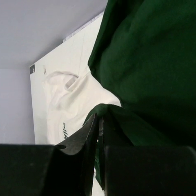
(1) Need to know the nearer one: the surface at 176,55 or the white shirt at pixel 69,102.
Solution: The surface at 176,55
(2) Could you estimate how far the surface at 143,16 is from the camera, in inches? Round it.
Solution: About 7 inches
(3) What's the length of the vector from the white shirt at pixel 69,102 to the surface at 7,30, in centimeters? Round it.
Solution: About 22 centimeters
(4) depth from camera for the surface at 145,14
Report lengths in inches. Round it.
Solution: About 6 inches
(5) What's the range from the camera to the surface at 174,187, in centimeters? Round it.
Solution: About 3 centimeters
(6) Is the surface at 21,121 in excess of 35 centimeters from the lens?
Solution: Yes
